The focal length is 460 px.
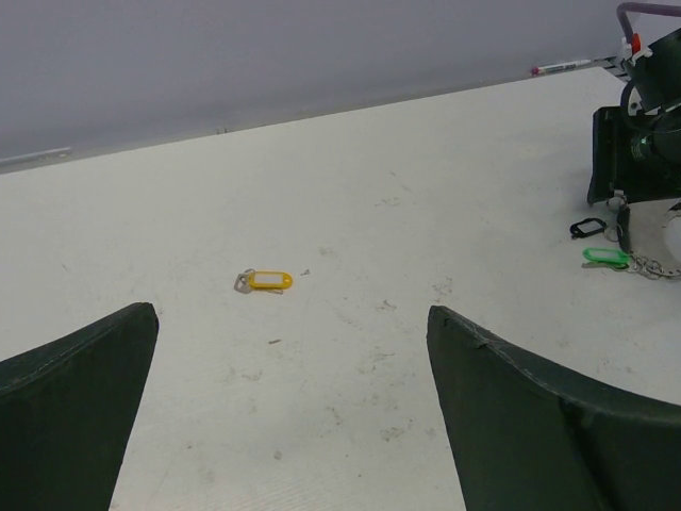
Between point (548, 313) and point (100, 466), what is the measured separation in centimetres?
48.0

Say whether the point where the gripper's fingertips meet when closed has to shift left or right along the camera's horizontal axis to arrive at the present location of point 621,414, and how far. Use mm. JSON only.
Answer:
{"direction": "right", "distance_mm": 56}

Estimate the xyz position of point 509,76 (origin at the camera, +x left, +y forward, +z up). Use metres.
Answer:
(-0.302, 0.853, 0.323)

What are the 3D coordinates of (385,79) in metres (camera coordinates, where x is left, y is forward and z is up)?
(-0.072, 0.757, 0.286)

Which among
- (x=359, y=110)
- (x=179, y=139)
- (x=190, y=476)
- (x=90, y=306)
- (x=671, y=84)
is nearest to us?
(x=190, y=476)

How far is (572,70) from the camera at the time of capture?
86.2 centimetres

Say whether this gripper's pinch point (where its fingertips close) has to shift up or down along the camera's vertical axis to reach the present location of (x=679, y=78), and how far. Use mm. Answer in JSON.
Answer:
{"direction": "up", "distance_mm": 170}

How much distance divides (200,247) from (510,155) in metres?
0.447

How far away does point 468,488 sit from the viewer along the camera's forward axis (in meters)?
0.113

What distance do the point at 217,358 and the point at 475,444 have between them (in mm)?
365

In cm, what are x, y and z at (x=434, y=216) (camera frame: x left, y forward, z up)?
(-11.6, 58.2, 4.8)

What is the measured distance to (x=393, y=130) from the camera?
27.26 inches

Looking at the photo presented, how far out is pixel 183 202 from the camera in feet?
1.865

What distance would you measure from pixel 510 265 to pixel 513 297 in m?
0.045

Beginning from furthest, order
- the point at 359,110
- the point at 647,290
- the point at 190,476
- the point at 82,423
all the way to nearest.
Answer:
the point at 359,110 > the point at 647,290 > the point at 190,476 > the point at 82,423

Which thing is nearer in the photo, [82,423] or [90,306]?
[82,423]

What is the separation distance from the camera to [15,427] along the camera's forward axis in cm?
7.4

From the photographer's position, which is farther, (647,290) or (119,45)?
(119,45)

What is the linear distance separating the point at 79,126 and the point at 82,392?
2.115 ft

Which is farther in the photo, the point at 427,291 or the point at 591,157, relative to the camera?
the point at 591,157

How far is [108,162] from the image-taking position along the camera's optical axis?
1.995 feet

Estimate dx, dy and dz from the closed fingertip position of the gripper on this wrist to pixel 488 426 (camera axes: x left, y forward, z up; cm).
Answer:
(-4.8, -4.8, -1.8)

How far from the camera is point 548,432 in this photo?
7.6 centimetres

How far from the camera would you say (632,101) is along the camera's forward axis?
50.5 cm

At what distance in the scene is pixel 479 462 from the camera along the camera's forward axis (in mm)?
106

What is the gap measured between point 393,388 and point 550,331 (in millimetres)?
179

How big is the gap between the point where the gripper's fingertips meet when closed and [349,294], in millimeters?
350
